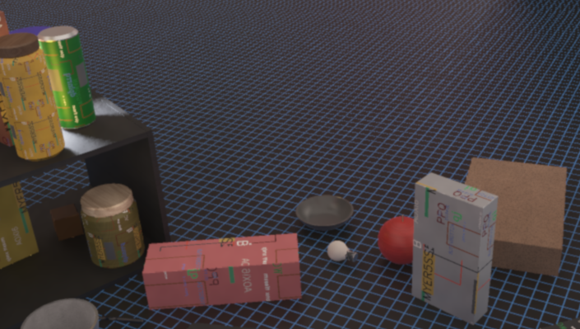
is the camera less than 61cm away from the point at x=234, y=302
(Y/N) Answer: N.
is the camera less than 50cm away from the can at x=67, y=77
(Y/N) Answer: N.
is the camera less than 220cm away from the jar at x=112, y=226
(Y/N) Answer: Y.
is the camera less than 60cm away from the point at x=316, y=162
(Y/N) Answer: N.
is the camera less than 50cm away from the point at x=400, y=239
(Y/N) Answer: N.
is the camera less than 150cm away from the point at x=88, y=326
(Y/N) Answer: Y.
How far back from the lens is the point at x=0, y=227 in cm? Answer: 105.2cm.
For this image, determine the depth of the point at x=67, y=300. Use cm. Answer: 87.7cm.
